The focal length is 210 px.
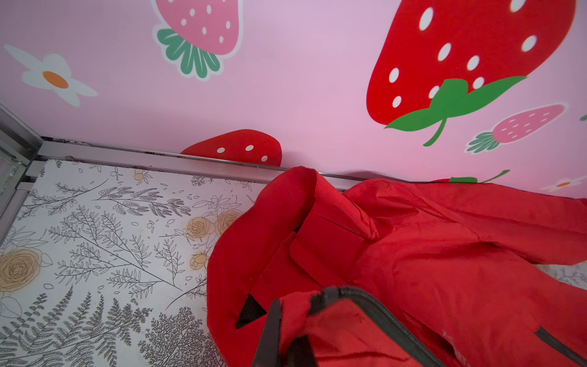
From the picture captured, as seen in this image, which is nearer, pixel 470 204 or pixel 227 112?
pixel 227 112

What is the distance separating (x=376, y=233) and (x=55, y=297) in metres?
0.361

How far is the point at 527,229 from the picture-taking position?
0.350 meters

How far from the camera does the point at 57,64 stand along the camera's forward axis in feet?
0.639

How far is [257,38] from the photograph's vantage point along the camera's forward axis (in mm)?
182

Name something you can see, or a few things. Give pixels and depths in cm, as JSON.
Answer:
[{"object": "jacket", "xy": [445, 254], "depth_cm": 30.2}]

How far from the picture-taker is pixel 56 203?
0.236 m

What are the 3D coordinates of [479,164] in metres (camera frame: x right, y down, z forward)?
(0.322, -0.037, 0.345)

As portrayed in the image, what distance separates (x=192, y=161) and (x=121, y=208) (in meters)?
0.099

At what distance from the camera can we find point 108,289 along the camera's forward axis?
216 mm

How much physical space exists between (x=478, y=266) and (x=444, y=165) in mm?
151

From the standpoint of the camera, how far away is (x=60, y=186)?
0.244 meters

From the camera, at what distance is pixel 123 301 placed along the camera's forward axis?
0.705ft

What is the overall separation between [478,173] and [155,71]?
507mm

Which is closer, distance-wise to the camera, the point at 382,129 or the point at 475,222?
the point at 382,129

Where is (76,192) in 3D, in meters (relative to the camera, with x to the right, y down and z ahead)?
(-0.252, 0.005, 0.244)

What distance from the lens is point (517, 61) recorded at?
0.659ft

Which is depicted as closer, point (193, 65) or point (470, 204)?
point (193, 65)
